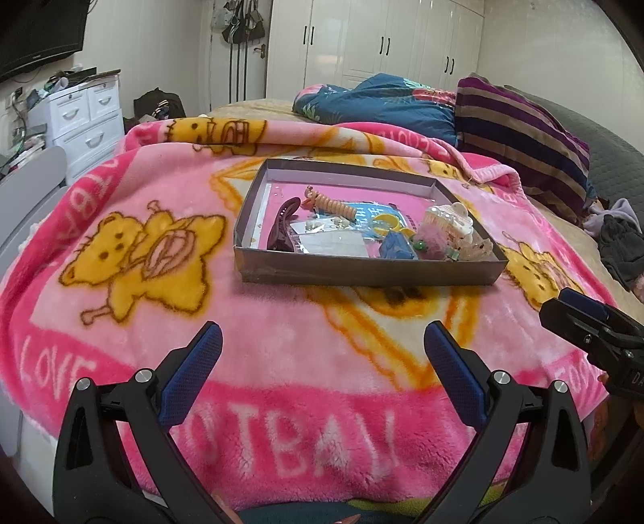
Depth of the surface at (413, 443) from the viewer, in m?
0.130 m.

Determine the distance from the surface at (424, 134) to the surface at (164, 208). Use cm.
68.0 cm.

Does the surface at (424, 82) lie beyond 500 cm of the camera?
Nope.

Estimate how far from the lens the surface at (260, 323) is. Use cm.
19.1 cm.

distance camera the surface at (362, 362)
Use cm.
17.7 cm.

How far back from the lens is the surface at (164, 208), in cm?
30.0 cm.

